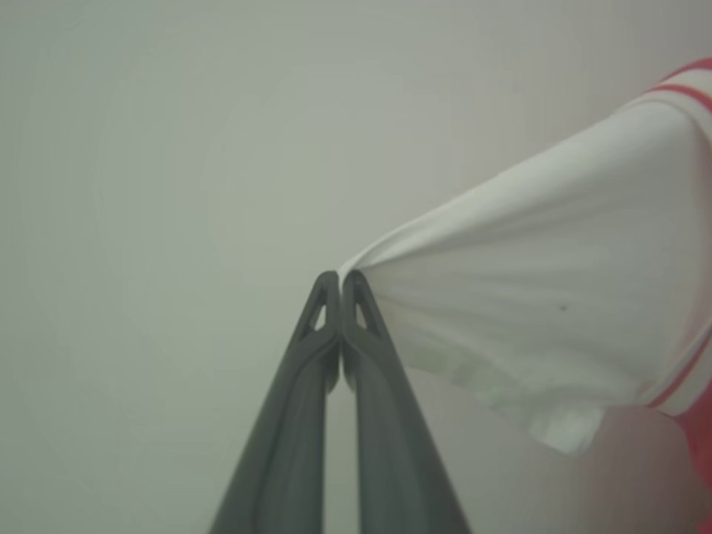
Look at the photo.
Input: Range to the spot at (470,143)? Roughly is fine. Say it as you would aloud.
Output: twenty-six centimetres
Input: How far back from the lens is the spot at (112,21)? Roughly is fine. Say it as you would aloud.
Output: thirty centimetres
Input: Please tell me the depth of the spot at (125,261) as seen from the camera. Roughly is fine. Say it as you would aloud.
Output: thirty-five centimetres
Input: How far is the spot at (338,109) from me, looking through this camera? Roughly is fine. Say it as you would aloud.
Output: thirty centimetres
